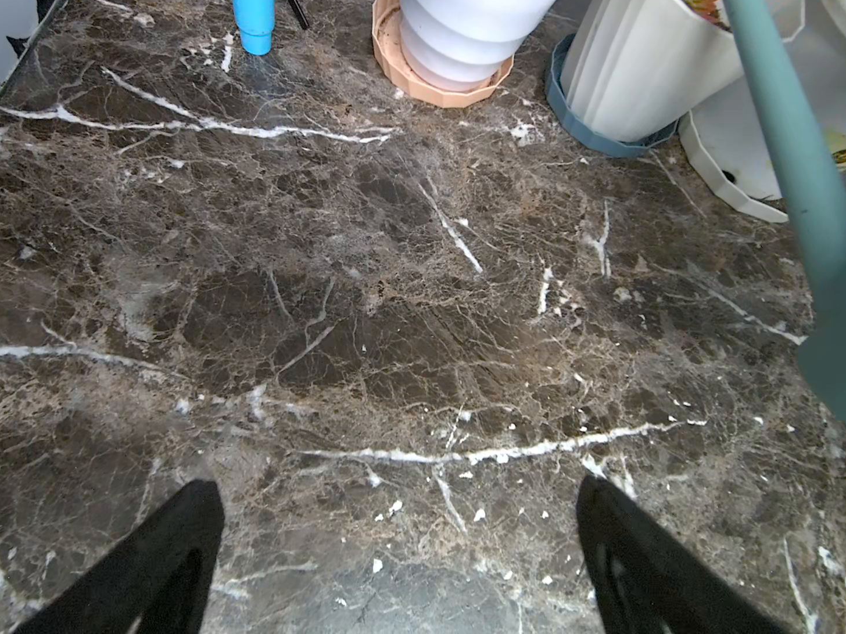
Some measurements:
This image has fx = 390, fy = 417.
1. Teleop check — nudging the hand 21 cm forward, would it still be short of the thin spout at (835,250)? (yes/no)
No.
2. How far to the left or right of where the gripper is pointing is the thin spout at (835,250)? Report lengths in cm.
About 20.7 cm right, I think.
